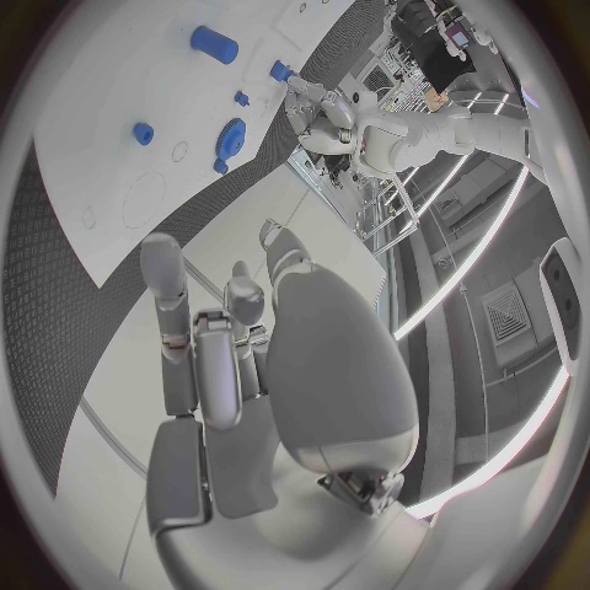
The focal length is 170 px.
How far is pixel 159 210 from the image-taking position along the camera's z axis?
0.590ft

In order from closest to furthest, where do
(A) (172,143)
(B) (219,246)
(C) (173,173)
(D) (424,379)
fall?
(A) (172,143)
(C) (173,173)
(B) (219,246)
(D) (424,379)

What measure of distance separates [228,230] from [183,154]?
0.974 metres

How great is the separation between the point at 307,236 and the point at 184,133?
4.005 feet

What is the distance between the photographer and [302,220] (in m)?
1.279

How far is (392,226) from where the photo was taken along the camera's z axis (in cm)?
349.6

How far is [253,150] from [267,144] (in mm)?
79

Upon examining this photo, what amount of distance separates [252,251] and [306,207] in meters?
0.522

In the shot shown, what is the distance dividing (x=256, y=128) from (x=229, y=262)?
88.9 centimetres

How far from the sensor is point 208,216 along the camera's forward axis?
1.248ft

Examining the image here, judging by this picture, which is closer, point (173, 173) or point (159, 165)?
point (159, 165)

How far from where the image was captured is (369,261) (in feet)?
4.593

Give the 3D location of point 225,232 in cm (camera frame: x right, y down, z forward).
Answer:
(-44.0, -34.3, 105.3)

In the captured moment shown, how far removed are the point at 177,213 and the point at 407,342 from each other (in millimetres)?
2776

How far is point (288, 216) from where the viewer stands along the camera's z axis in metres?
1.272

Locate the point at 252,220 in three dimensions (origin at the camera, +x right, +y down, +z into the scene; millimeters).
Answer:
(-273, -438, 1146)

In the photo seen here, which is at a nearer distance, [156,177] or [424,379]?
[156,177]

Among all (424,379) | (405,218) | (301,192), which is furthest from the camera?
(405,218)

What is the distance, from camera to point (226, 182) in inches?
13.66

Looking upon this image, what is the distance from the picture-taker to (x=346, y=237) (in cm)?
133.4

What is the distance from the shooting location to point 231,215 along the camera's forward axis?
106.5 centimetres

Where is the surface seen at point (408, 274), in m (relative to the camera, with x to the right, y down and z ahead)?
(2.201, -0.313, 2.616)

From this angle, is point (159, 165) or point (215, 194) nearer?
point (159, 165)
